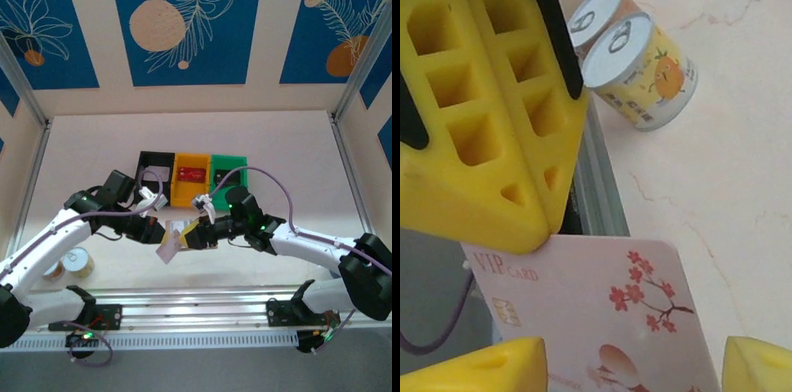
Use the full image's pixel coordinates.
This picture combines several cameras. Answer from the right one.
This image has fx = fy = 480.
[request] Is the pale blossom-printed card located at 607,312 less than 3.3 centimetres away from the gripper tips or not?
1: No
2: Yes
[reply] 2
